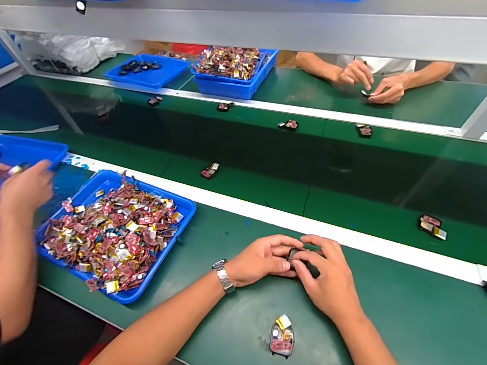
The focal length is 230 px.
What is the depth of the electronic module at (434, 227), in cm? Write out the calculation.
Edges: (419, 219), (447, 233)
Physical size ≈ 6.9 cm
Size in pixels = sqrt((447 - 419)^2 + (233 - 219)^2) = 31 px
Distance from the camera = focal length * physical size / size in pixels = 230 * 6.9 / 31 = 51.2 cm
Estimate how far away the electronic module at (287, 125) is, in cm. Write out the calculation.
Edges: (278, 123), (298, 127)
Physical size ≈ 6.7 cm
Size in pixels = sqrt((298 - 278)^2 + (127 - 123)^2) = 20 px
Distance from the camera = focal length * physical size / size in pixels = 230 * 6.7 / 20 = 77.0 cm
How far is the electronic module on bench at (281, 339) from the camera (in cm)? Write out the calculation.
Edges: (285, 314), (280, 355)
Physical size ≈ 7.2 cm
Size in pixels = sqrt((285 - 280)^2 + (355 - 314)^2) = 41 px
Distance from the camera = focal length * physical size / size in pixels = 230 * 7.2 / 41 = 40.4 cm
